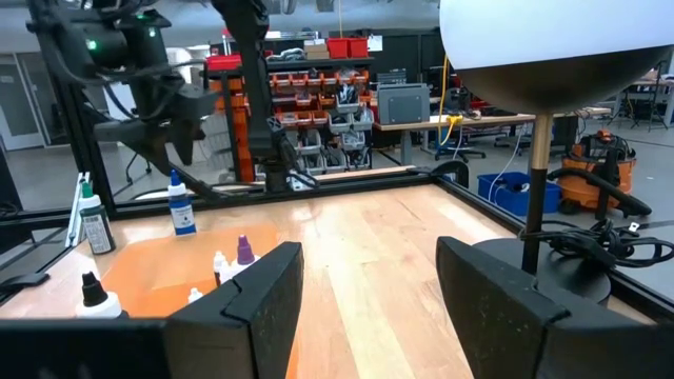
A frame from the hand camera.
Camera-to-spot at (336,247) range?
It's 53.0 centimeters away.
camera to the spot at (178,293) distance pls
Depth: 43.5 centimeters.
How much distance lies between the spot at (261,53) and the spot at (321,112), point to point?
About 161.5 centimeters, straight-line.
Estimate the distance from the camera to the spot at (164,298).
Roughly 42.3 centimeters.
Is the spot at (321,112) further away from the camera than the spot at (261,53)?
yep
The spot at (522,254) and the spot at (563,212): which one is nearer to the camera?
The closer one is the spot at (522,254).
